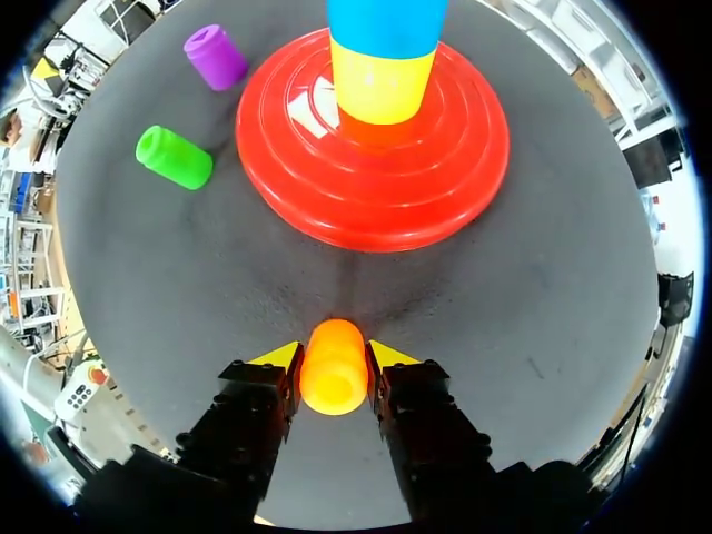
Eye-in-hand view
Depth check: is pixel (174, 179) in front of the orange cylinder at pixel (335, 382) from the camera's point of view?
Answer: no
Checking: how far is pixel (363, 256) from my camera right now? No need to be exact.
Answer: Approximately 0.12 m.
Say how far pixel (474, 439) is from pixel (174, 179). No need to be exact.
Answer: Roughly 0.18 m.
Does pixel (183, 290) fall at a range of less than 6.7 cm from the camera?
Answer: no
